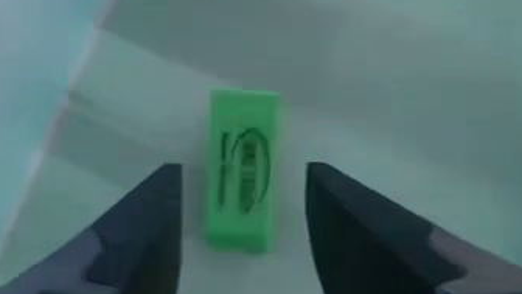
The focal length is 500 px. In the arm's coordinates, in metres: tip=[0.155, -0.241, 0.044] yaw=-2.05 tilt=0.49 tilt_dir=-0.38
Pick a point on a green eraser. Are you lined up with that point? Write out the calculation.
Green eraser: pixel (243, 109)
Where the gripper would land: (245, 177)
Gap right in the image ≈ -0.001 m
Gap up in the image ≈ 0.021 m
Image right, in the arm's axes = (cos(yaw), sin(yaw)) = (cos(-2.05), sin(-2.05)) = (-0.461, -0.887)
Image up, in the arm's axes = (-sin(yaw), cos(yaw)) = (0.887, -0.461)
Move = gap right · image right + gap up · image up = -0.001 · (-0.461, -0.887) + 0.021 · (0.887, -0.461) = (0.019, -0.009) m
New position = tip + move = (0.155, -0.241) + (0.019, -0.009) = (0.174, -0.250) m
Length of the move = √(0.019² + (-0.009)²) = 0.021 m
Lined up (within 0.02 m)? 0.021 ≥ 0.02, so no
